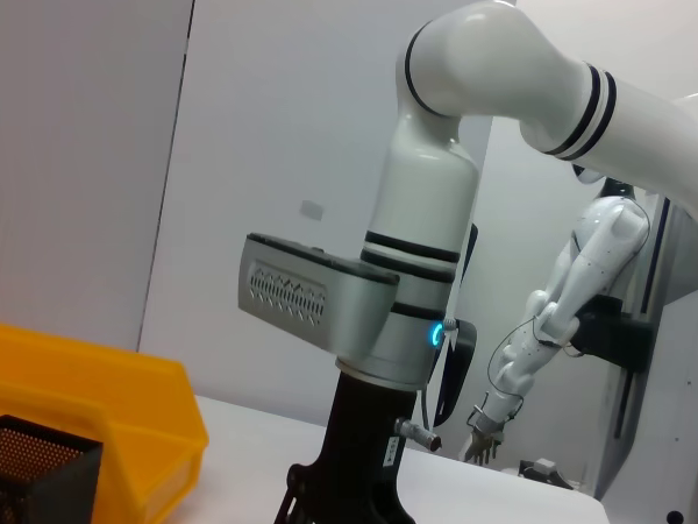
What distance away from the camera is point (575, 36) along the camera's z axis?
2320 millimetres

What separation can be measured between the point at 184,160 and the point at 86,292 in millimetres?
216

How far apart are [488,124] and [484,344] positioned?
165.6cm

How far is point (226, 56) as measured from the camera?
88.5cm

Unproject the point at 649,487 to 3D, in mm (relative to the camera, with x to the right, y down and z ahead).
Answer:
(843, 632, 2008)

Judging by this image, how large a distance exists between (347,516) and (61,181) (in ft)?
1.468

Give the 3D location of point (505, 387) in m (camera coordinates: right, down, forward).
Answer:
(0.425, 0.341, 1.933)

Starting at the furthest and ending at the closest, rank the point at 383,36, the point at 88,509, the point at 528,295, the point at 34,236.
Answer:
the point at 528,295, the point at 383,36, the point at 34,236, the point at 88,509

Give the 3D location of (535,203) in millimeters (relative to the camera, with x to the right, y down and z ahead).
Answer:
(623, -196, 2369)

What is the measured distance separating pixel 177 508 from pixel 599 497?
1.723 metres

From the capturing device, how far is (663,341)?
1.972 meters

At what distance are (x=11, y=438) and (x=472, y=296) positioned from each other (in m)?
2.081

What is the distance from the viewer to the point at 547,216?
7.764 feet

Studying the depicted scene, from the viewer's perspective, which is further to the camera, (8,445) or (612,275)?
(612,275)

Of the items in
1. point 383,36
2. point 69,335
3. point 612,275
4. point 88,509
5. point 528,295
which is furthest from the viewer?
point 528,295

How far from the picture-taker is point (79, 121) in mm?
710

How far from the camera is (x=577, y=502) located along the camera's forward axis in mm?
784

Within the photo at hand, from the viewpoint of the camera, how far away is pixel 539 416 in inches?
92.72

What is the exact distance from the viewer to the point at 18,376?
0.599m

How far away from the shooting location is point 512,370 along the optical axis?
191.7 centimetres

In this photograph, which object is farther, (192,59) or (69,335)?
(192,59)

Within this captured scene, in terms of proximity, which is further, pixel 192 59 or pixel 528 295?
pixel 528 295

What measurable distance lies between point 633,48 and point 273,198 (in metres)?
1.832
